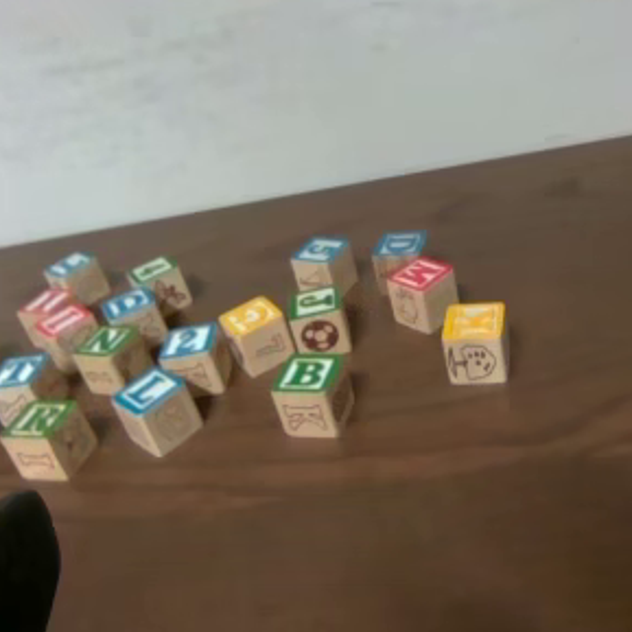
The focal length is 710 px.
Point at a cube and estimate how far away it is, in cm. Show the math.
Position in the image: (154, 403)
Edges: (137, 380), (179, 443)
Apparent size = √((179 − 137)² + (443 − 380)²) = 76 px
Real size ≈ 4.0 cm
Distance = focal length × real size / apparent size = 710 × 4.0 / 76 = 37.4 cm
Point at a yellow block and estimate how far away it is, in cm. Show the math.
Position in the image: (475, 320)
Edges: (444, 323), (503, 319)
Apparent size = √((503 − 444)² + (323 − 319)²) = 59 px
Real size ≈ 3.0 cm
Distance = focal length × real size / apparent size = 710 × 3.0 / 59 = 36.1 cm
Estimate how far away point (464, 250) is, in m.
0.492
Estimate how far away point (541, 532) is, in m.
0.288
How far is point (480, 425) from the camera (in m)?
0.346
